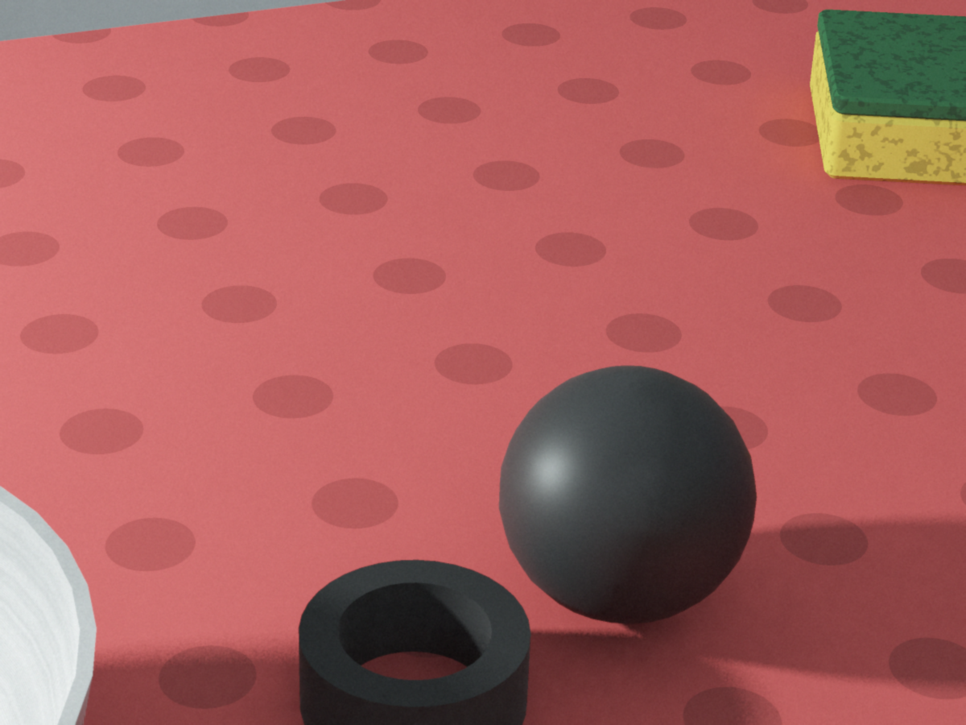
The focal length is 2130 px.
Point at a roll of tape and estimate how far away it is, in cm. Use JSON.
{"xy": [414, 623], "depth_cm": 46.2}
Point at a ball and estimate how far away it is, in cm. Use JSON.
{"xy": [627, 495], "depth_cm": 44.2}
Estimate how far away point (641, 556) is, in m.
0.444
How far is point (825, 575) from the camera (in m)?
0.495
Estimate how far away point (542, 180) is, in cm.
66.2
